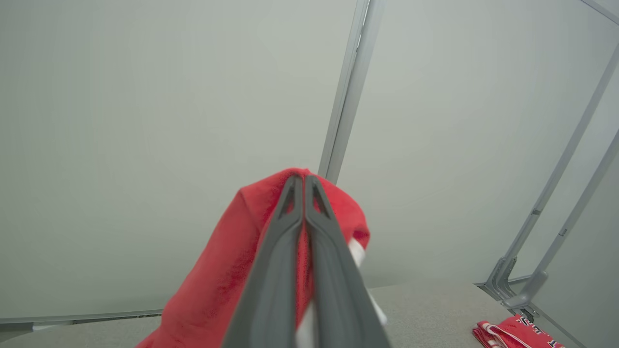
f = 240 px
depth difference (pixel x=481, y=269 farther than pixel x=137, y=58): 64 cm
pixel x=298, y=53-to-pixel x=156, y=253 depth gap: 9 cm
spatial distance pixel x=212, y=101 to pixel x=305, y=37: 26 cm
pixel x=305, y=37 range from camera: 54 cm
